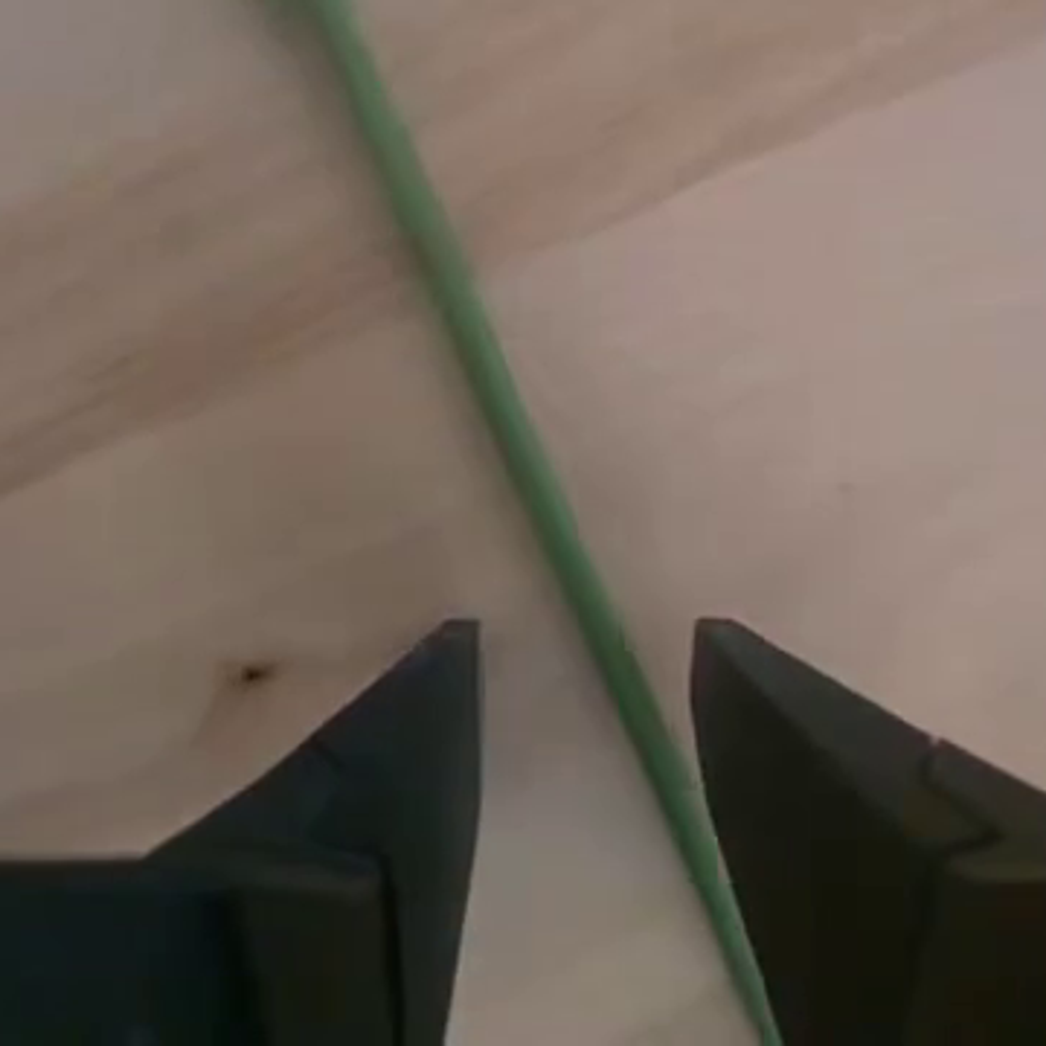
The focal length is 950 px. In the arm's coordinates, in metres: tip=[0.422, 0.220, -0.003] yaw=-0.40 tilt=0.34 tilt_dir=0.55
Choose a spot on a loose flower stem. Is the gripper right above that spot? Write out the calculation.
Loose flower stem: pixel (507, 428)
Spot straight below the gripper: (564, 671)
Offset right in the picture: about -0.008 m
Offset up in the picture: about 0.028 m
Picture right, in the arm's axes = (cos(yaw), sin(yaw)) = (cos(-0.40), sin(-0.40)) = (0.921, -0.389)
Picture up, in the arm's axes = (-sin(yaw), cos(yaw)) = (0.389, 0.921)
Move = offset right * picture right + offset up * picture up = -0.008 * (0.921, -0.389) + 0.028 * (0.389, 0.921) = (0.004, 0.029) m
Goal = tip + move = (0.422, 0.220) + (0.004, 0.029) = (0.426, 0.249) m
Length of the move = sqrt(0.004^2 + 0.029^2) = 0.029 m
Lined up (within 0.02 m)? 0.029 >= 0.02, so no
